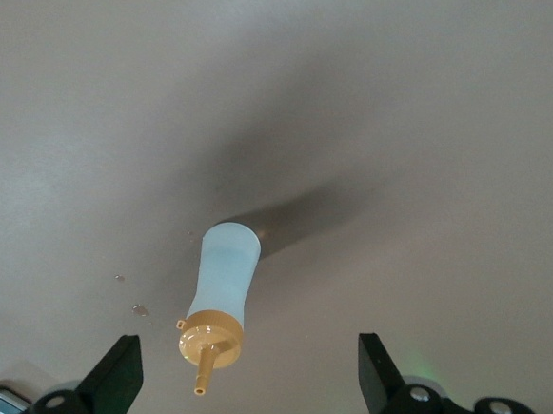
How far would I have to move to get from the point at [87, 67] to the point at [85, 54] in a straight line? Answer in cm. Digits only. 1.1
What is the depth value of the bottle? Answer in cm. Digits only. 36.1
